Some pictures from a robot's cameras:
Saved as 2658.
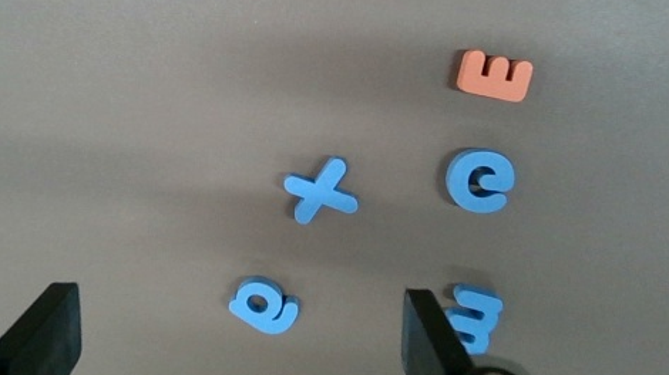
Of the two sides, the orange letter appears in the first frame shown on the right.
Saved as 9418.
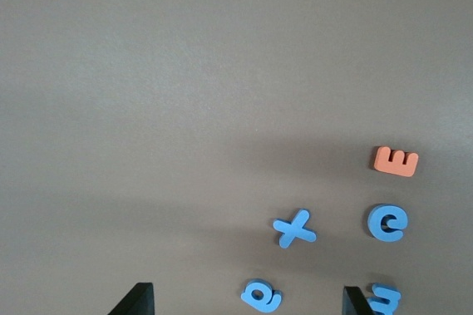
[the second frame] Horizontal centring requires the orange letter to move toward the left.
